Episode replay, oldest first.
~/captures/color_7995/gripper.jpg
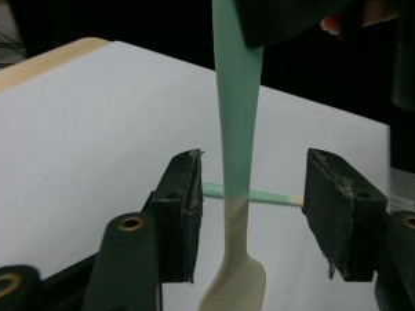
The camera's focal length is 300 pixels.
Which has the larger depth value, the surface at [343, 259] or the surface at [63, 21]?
The surface at [63, 21].
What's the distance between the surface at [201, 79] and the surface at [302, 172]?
~25.5 centimeters.
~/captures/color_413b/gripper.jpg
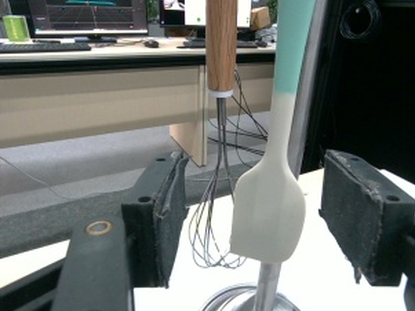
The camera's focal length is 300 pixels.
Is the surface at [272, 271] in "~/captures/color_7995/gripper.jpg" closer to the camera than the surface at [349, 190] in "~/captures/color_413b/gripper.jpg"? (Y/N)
N.
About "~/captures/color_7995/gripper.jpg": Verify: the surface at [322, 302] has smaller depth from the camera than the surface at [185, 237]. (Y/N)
N.
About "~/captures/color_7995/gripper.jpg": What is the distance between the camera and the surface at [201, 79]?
~52.0 centimeters.
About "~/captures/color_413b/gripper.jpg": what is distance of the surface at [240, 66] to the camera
~183.8 centimeters.
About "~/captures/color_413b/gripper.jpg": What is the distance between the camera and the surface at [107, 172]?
~202.0 centimeters.
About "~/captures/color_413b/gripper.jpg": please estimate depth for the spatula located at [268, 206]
~16.8 centimeters.
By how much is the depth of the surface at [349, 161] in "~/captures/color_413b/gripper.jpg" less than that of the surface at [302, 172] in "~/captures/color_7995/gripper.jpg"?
26.4 centimeters.
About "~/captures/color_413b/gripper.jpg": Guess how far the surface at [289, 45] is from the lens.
~12.8 centimeters.
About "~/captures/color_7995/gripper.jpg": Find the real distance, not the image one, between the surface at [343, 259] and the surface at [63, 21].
~157.6 centimeters.
